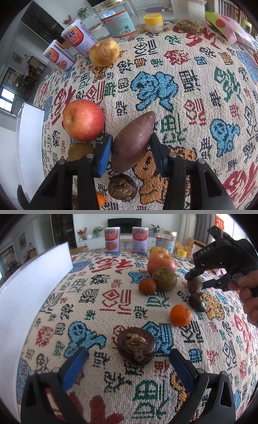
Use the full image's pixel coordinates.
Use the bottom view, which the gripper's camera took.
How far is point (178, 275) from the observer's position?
0.238 metres

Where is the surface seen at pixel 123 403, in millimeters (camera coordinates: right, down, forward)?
(-5, 87, 78)

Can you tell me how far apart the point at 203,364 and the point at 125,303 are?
0.155 m

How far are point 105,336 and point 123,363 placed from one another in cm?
4.3

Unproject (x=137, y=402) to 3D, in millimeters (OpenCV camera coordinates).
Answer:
(10, 86, 79)

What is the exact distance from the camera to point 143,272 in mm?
235

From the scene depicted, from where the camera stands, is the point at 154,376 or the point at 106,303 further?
the point at 106,303

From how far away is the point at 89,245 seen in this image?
6.747 feet

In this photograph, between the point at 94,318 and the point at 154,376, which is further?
the point at 94,318

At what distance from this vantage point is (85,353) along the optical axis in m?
0.103

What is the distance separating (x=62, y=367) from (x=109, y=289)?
0.158 m

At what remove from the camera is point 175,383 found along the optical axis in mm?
89

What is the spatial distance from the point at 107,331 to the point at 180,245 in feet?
7.473

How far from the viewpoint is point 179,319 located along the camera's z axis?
123 mm

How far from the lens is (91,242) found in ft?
6.540

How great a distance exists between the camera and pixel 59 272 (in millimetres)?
201

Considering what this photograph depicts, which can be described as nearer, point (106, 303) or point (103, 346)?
point (103, 346)
